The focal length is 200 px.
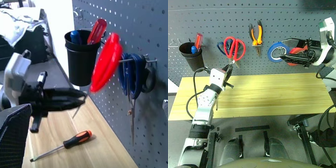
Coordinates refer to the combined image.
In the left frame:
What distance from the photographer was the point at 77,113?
2.122 ft

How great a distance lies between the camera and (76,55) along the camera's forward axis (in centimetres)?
43.4

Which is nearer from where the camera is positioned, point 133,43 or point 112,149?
point 133,43

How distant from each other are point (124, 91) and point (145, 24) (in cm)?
12.3

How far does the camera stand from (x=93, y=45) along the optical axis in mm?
420

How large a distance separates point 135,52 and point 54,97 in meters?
0.170

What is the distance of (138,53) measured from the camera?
1.148 ft

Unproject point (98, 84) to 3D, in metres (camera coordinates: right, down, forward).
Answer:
(0.022, 0.000, 0.305)

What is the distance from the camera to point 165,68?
0.958 ft

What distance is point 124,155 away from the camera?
483mm

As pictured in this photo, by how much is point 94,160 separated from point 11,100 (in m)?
0.265

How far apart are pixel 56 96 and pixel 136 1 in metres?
0.215

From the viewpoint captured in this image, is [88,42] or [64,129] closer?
[88,42]

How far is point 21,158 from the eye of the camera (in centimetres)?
8.3

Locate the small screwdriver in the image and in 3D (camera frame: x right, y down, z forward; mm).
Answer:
[65,144], at (-50, 163, 518)

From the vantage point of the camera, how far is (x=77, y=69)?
0.457m

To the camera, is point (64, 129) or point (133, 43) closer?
point (133, 43)

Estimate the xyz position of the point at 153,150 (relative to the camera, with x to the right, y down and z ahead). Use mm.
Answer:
(136, 131, 377)
